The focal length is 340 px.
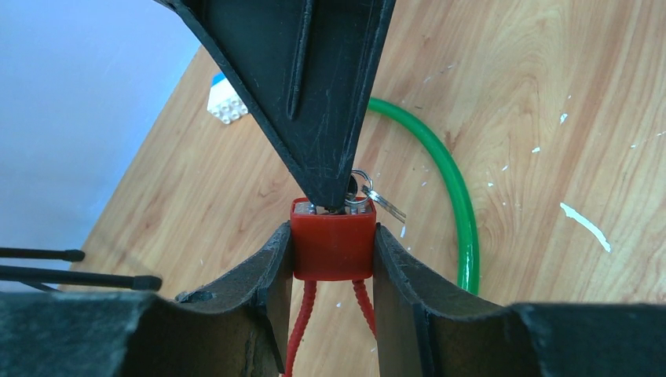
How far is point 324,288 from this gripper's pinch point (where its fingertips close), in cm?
12.2

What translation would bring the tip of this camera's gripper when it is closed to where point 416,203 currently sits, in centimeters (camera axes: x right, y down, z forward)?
(5.7, -0.9, 9.5)

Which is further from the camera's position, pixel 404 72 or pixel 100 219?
pixel 100 219

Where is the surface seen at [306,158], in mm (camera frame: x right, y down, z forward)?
(-11, -12, 119)

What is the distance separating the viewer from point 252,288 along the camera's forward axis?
80mm

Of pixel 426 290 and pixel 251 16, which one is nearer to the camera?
pixel 426 290

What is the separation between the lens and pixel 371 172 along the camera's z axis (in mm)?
277

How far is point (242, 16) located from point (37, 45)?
0.533 metres

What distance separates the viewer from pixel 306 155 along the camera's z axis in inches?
4.68

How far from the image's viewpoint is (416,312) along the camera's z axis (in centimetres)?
6.7

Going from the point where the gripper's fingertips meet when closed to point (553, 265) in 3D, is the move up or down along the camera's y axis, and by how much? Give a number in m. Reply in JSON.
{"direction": "down", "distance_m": 0.023}

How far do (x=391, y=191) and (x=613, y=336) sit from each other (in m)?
0.229

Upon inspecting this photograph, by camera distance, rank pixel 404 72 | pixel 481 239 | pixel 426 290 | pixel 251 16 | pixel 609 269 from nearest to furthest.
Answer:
pixel 426 290
pixel 251 16
pixel 609 269
pixel 481 239
pixel 404 72

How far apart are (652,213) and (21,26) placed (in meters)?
0.669

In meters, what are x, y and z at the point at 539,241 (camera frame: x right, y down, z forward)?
(0.115, 0.029, 0.193)

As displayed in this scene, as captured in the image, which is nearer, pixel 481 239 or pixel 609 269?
pixel 609 269

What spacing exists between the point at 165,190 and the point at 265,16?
1.336 ft

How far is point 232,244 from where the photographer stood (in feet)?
1.095

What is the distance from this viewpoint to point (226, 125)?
16.97 inches

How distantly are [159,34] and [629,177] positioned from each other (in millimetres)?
637

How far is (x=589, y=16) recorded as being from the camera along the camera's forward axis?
231mm

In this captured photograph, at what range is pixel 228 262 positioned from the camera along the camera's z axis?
32.6 centimetres

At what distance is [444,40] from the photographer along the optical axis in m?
0.292

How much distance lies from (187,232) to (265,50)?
0.327 metres

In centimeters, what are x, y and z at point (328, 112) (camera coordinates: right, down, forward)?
(-0.4, -2.7, 11.4)

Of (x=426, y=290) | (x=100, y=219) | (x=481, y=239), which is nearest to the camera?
(x=426, y=290)

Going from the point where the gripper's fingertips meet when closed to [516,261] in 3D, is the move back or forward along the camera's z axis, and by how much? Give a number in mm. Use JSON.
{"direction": "forward", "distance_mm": 46}
